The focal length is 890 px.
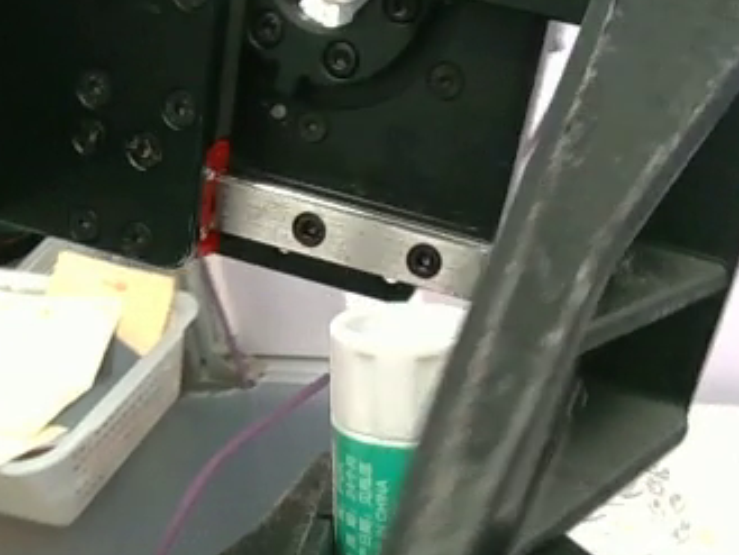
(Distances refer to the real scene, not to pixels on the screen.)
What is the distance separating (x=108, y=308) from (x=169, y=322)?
7.4cm

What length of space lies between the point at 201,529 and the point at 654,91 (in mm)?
713

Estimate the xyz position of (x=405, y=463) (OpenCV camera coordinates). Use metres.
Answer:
(0.004, 0.022, 0.103)

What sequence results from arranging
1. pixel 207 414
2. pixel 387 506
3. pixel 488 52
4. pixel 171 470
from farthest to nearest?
pixel 207 414 → pixel 171 470 → pixel 488 52 → pixel 387 506

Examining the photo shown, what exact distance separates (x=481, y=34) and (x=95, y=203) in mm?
69

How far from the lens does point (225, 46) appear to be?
142 mm

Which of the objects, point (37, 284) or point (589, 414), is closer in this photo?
point (589, 414)

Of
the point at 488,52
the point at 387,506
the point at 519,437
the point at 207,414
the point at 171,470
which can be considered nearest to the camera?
the point at 519,437

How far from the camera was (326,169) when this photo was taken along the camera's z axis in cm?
15.7

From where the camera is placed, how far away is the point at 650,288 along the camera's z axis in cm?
10.1

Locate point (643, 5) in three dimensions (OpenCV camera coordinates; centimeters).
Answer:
(2.7, -2.6, 8.7)

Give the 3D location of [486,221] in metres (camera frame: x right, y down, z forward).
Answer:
(0.020, -0.009, 0.150)

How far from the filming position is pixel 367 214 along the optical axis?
0.482ft

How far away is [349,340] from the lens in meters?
0.102

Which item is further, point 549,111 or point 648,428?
point 648,428

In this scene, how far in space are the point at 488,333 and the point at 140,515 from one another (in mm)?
738

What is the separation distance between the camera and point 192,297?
853 millimetres

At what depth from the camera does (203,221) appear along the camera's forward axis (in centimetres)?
15.0

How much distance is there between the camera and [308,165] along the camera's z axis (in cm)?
15.8

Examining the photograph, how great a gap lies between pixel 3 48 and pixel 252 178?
4.4cm

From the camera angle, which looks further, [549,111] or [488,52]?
[488,52]

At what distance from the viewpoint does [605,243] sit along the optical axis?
0.249ft

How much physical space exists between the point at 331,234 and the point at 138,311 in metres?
0.746
